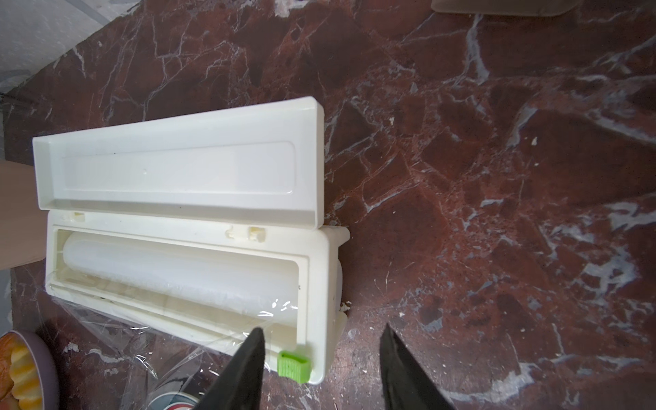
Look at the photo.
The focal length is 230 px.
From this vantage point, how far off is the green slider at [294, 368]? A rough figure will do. About 0.14 meters.
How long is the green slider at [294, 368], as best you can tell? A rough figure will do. About 0.02 meters.
